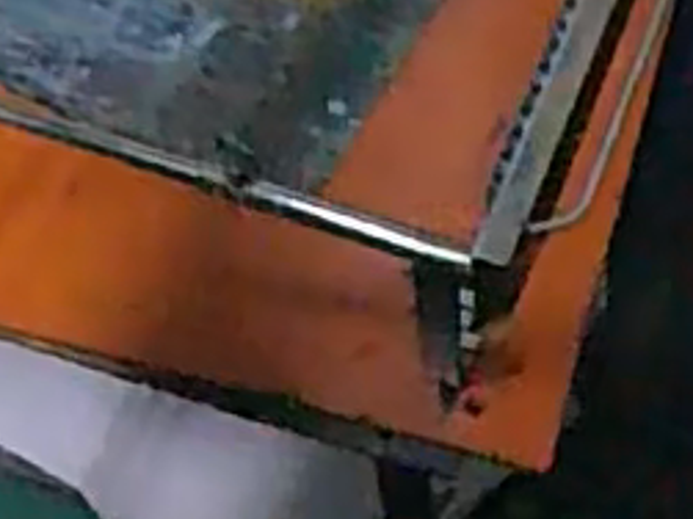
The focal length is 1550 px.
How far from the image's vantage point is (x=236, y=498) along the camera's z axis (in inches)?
52.00

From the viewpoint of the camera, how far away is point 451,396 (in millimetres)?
919

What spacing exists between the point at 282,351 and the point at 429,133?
173 mm

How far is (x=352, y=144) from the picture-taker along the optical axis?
101.2cm

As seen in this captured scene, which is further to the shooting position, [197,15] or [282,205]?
[197,15]

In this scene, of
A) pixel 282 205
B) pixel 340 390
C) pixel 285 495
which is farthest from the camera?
pixel 285 495

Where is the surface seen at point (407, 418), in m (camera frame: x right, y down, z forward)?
(0.036, 0.095, 0.922)

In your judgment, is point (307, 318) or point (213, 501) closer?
point (307, 318)

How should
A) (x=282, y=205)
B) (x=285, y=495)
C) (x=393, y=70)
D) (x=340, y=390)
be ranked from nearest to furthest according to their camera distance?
(x=282, y=205) → (x=340, y=390) → (x=393, y=70) → (x=285, y=495)

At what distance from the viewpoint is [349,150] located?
3.313 ft

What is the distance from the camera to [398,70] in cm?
103.2

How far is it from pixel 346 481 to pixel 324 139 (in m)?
0.401

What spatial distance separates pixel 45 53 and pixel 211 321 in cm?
24.5

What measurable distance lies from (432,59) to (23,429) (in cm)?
53.4

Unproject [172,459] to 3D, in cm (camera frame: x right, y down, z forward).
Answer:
(-14.9, 17.1, 133.0)

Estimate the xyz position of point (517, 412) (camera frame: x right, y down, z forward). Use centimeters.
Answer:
(10.0, 9.0, 90.6)

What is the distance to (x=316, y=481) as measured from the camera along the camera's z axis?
1.317 metres

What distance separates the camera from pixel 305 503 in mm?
1318

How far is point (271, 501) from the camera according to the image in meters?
1.323

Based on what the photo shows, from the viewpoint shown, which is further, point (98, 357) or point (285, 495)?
point (285, 495)

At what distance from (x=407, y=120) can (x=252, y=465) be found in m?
0.430

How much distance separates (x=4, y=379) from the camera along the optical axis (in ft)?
4.404

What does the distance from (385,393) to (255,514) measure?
16.96 inches
